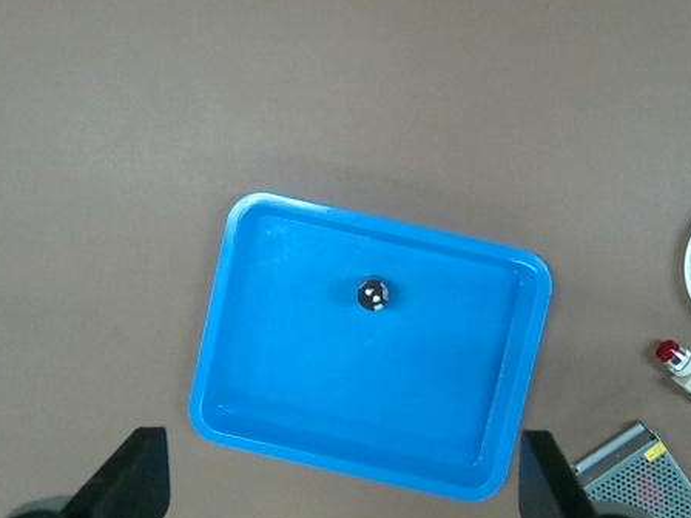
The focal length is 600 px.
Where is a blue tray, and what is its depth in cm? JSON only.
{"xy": [401, 393], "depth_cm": 63.4}
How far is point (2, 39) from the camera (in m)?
0.624
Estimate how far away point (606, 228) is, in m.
0.626
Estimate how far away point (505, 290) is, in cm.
62.8
